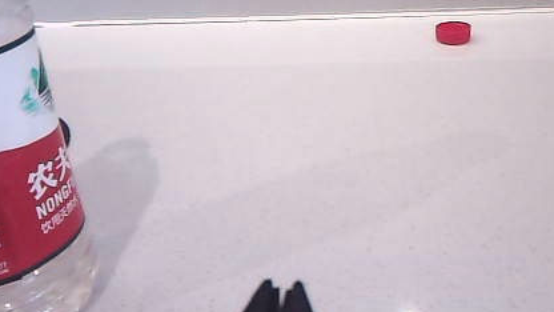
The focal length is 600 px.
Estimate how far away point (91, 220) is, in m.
0.339
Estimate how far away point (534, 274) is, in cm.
28.4
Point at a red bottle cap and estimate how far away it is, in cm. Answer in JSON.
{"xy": [448, 32], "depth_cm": 57.9}
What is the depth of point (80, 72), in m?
0.550
